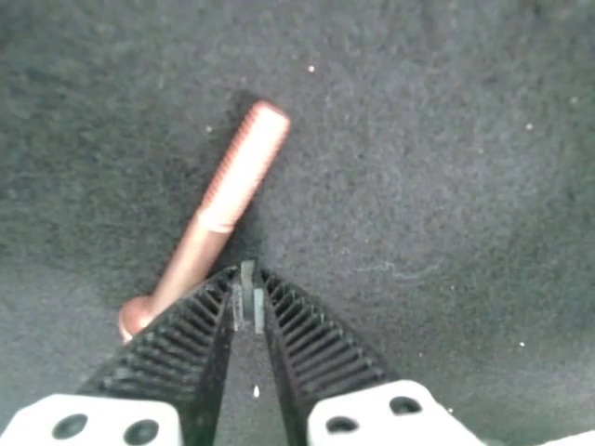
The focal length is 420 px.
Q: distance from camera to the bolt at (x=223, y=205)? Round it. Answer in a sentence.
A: I'd estimate 11 centimetres.
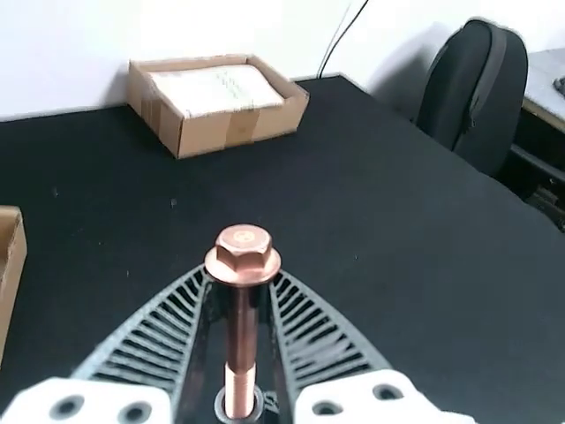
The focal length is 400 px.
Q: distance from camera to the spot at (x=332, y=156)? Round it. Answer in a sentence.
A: I'd estimate 52 centimetres.
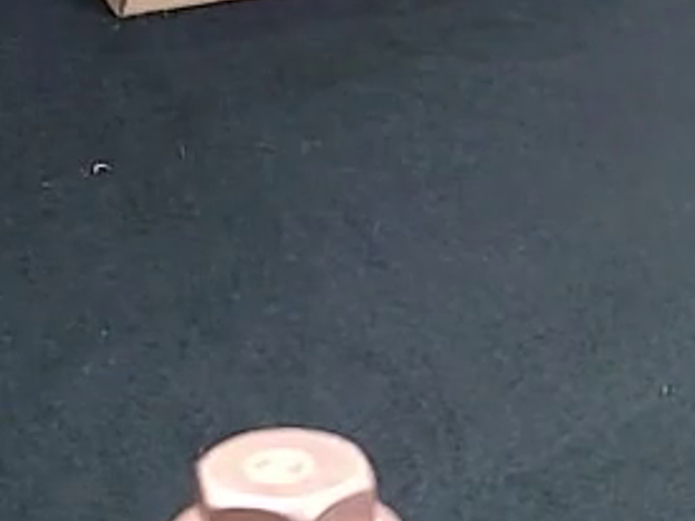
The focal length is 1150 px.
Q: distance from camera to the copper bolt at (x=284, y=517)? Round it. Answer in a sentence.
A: I'd estimate 10 centimetres.
